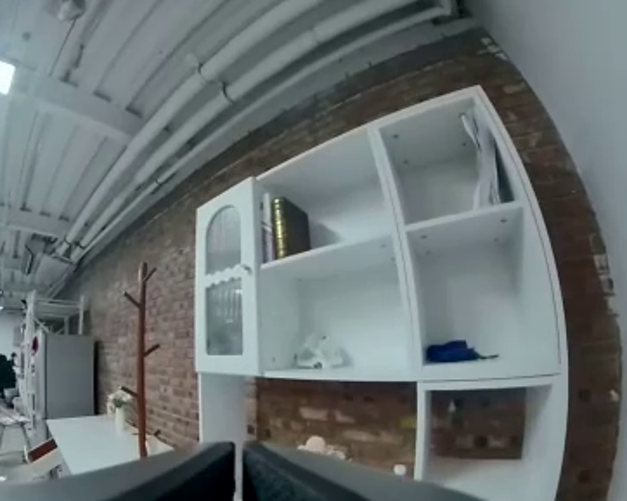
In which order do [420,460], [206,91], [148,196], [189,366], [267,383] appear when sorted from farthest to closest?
1. [148,196]
2. [206,91]
3. [189,366]
4. [267,383]
5. [420,460]

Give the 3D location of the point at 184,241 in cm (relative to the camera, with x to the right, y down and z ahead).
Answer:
(-81.3, -8.2, 155.5)

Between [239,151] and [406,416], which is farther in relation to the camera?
[239,151]

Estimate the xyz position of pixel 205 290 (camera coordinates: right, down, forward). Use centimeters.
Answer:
(-37.4, 13.2, 85.4)

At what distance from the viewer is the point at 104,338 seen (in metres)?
1.890

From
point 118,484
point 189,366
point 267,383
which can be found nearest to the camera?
point 118,484

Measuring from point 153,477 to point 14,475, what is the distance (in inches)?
126.51

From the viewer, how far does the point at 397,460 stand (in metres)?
0.691

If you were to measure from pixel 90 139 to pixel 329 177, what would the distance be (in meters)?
1.984

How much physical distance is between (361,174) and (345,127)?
0.400 meters

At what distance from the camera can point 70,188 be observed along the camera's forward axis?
195.3cm

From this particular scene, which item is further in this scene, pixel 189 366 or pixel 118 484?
pixel 189 366

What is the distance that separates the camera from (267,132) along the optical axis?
1.445 m

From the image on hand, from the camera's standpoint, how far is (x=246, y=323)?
2.372 feet

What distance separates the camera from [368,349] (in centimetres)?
79.5

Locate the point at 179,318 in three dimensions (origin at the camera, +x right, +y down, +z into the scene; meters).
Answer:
(-0.795, 0.389, 1.384)

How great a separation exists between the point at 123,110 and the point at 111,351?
6.642 feet

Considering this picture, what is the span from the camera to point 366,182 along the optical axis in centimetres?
96.7

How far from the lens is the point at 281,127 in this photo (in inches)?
55.11

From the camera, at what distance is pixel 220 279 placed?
0.826 metres

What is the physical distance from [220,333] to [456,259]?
2.438 feet

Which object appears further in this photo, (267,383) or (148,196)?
(148,196)

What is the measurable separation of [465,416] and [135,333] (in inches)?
80.73
